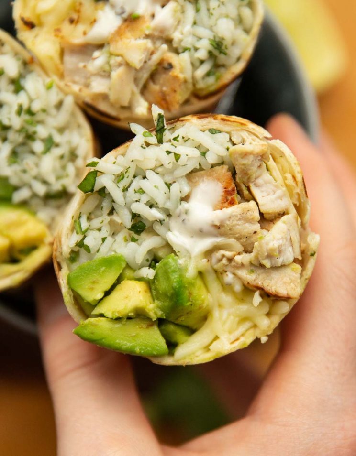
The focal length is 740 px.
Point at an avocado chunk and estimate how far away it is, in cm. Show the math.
Location: (124, 335)
Endpoints: (76, 327), (166, 343)
Size in the image = √((166 − 76)² + (343 − 327)²) = 91 px
Actual size ≈ 2.4 cm
Depth = focal length × actual size ÷ size in the image = 740 × 2.4 ÷ 91 = 19.5 cm
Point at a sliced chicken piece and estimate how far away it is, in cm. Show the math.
Location: (259, 179)
Endpoints: (239, 144), (280, 214)
Size in the image = √((280 − 239)² + (214 − 144)²) = 81 px
Actual size ≈ 2.2 cm
Depth = focal length × actual size ÷ size in the image = 740 × 2.2 ÷ 81 = 20.1 cm
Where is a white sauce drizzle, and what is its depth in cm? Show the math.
Location: (196, 221)
Endpoints: (184, 250), (212, 180)
Size in the image = √((212 − 184)² + (250 − 180)²) = 75 px
Actual size ≈ 2.0 cm
Depth = focal length × actual size ÷ size in the image = 740 × 2.0 ÷ 75 = 19.7 cm
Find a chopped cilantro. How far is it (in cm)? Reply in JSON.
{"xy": [160, 128], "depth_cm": 19.9}
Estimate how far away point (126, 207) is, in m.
0.200
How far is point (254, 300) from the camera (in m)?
0.193
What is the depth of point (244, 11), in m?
0.227
